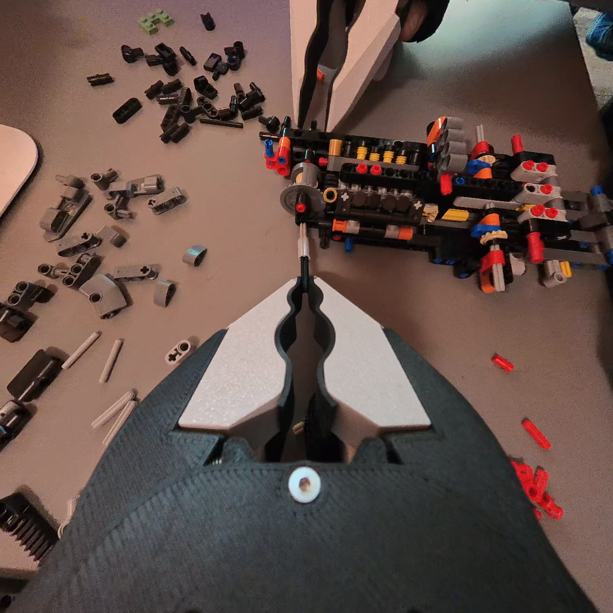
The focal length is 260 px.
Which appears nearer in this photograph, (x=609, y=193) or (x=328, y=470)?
(x=328, y=470)

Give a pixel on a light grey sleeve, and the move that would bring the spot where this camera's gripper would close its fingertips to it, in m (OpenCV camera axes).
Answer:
(303, 245), offset (-0.002, -0.020, 0.000)

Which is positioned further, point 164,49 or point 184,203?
point 164,49

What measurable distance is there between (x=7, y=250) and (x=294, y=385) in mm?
200

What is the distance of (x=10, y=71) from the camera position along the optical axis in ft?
0.657

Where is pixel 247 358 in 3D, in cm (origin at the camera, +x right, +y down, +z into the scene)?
(-1.9, 1.7, 8.2)

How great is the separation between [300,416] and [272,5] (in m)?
0.343

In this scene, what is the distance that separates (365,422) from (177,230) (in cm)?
16.6

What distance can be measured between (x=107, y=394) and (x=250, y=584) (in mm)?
146

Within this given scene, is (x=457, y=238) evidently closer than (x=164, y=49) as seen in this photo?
Yes

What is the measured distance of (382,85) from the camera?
0.688 ft

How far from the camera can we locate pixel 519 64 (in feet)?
0.724

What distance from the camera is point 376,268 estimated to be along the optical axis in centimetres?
16.8

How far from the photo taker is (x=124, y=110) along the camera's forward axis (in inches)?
7.45

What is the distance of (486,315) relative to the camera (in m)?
0.162

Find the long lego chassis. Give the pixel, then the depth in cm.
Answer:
(414, 199), 14.4 cm

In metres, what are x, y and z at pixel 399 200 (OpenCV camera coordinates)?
(0.051, -0.058, 0.141)

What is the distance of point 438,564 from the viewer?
4.0 centimetres

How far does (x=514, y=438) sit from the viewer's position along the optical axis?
0.143 m
